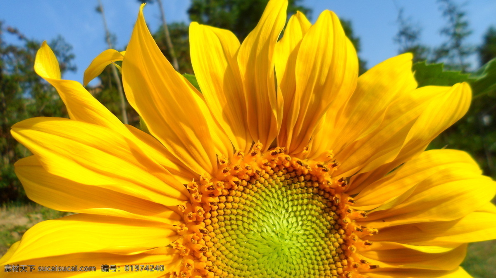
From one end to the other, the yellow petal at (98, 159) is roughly 8.6 cm.
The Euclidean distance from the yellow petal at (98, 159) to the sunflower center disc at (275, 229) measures 10.2 cm.
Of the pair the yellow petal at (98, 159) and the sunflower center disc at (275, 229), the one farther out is the sunflower center disc.
